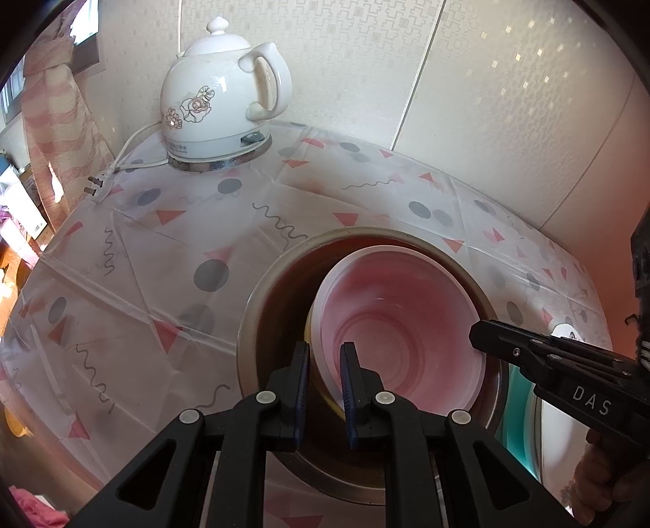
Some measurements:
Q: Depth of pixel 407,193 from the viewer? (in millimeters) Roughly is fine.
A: approximately 299 mm
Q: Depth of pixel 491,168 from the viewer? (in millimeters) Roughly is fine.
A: approximately 339 mm
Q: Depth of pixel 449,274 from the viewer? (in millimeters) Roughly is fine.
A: approximately 153 mm
